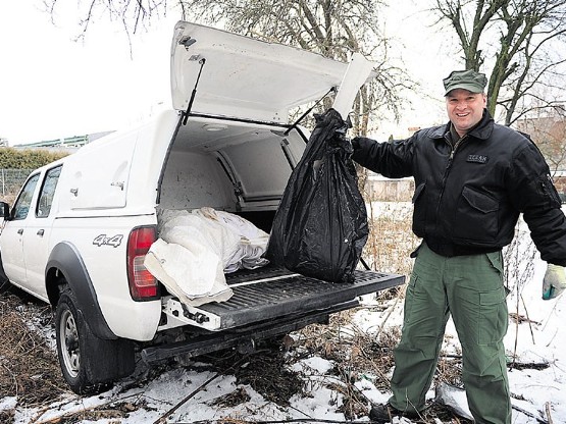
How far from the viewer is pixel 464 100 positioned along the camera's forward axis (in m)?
2.63

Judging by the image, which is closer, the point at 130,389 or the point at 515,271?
the point at 130,389

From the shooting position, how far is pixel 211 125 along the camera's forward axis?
3.25 meters

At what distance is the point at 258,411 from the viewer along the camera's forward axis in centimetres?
289

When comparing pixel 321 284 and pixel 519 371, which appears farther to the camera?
pixel 519 371

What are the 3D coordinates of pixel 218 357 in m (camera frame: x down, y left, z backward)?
(1.22, 0.54, -3.70)

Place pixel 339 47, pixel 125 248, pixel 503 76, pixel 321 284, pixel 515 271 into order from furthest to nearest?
pixel 503 76
pixel 339 47
pixel 515 271
pixel 321 284
pixel 125 248

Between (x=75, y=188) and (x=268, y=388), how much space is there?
6.87ft

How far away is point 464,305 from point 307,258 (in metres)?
0.99

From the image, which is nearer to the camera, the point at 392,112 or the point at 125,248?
the point at 125,248

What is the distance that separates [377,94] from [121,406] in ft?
30.9

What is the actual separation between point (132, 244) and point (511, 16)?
42.4ft

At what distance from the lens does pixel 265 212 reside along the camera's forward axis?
13.7ft

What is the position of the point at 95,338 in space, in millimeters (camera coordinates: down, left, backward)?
(828, 1223, -2851)

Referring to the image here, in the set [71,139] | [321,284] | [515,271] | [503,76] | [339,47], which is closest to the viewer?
[321,284]

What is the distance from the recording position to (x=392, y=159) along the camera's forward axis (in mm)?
3119

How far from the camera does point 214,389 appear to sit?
3.18 meters

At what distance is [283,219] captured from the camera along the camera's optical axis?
9.84ft

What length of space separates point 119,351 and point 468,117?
265cm

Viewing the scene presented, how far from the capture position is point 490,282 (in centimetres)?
256

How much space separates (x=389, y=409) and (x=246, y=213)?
2.25 metres

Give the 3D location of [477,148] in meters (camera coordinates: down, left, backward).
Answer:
(-0.37, -1.13, -2.59)

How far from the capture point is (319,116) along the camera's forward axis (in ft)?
9.64
